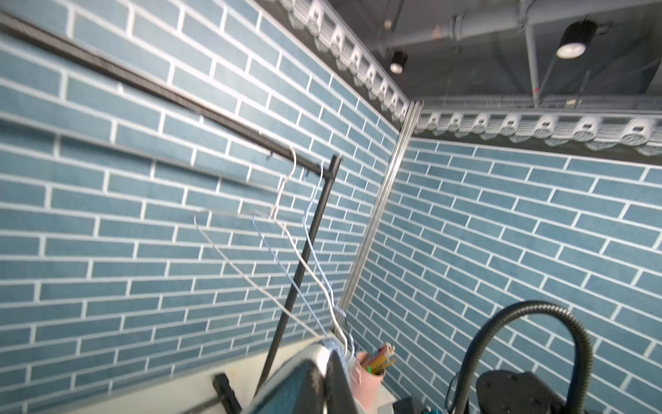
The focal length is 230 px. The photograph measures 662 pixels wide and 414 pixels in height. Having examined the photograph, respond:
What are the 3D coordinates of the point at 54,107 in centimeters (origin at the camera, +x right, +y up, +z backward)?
(-38.4, 15.5, -33.1)

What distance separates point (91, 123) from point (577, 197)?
3.393 feet

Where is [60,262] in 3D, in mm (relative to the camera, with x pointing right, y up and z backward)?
(-438, -61, -385)

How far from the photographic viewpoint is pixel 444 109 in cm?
83.0

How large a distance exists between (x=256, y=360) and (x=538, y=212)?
914mm

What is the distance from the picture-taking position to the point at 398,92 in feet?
2.708

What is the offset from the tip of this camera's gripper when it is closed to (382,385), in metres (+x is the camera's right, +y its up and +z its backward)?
(0.216, -0.509, -0.755)

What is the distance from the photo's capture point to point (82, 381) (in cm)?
46.7

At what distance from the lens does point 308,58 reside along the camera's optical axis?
56.4 cm

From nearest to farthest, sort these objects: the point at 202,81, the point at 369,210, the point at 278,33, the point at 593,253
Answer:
the point at 202,81 → the point at 278,33 → the point at 593,253 → the point at 369,210

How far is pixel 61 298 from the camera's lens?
0.401m

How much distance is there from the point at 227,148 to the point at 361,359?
0.687 meters

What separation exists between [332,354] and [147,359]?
67.4 cm

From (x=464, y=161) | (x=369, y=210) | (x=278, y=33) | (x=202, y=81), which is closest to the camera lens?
(x=202, y=81)

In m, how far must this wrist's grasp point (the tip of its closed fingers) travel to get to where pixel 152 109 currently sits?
0.492

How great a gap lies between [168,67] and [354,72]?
46.1 centimetres

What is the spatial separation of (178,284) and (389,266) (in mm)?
702

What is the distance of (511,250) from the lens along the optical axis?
0.662 metres

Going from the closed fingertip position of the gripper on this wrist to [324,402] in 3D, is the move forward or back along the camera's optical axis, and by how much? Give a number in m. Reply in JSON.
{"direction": "back", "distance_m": 0.027}

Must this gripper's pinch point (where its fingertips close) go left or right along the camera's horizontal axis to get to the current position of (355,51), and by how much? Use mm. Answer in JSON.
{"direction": "right", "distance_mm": 86}

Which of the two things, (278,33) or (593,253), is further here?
(593,253)

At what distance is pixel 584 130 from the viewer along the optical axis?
1.908 ft

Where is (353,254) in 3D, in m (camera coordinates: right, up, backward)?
(0.124, -0.130, -0.979)

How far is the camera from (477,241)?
72.4 cm

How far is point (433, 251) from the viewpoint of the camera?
807 mm

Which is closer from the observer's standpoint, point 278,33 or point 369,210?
point 278,33
